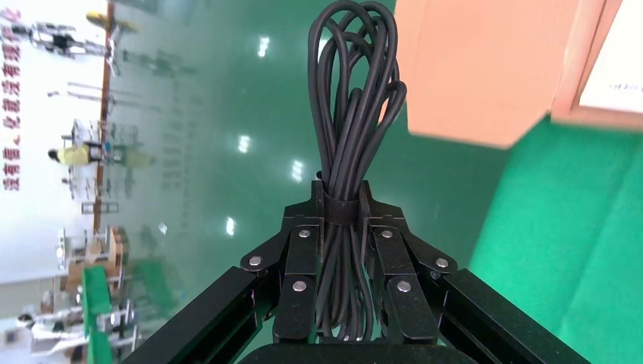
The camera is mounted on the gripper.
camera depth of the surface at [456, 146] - 46.1 cm
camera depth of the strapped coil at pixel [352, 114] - 14.3 cm
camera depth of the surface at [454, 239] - 46.8 cm
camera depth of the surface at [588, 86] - 34.9 cm
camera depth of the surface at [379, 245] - 11.5 cm
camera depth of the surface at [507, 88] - 37.9 cm
